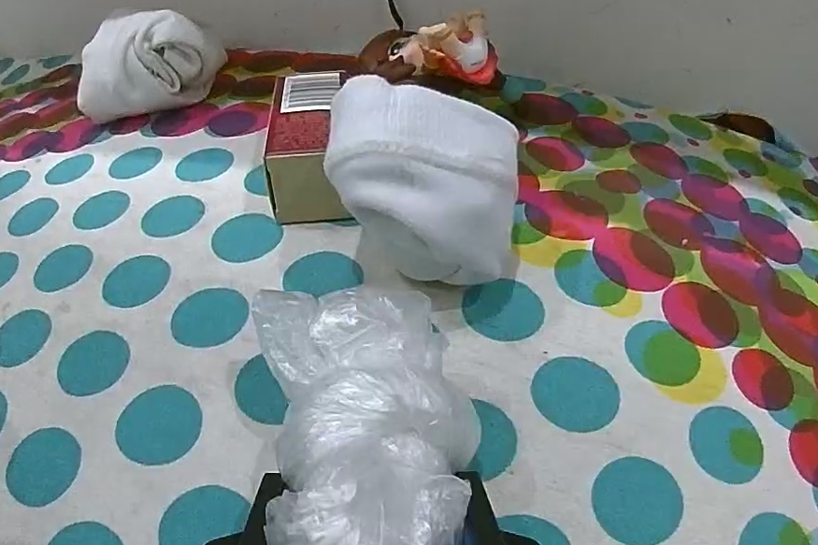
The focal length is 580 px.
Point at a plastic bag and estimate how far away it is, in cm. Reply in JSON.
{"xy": [363, 535], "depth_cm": 9.1}
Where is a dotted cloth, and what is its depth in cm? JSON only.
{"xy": [726, 374], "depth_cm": 14.7}
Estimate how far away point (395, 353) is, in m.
0.113
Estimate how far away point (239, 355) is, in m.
0.157
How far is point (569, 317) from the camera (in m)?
0.162
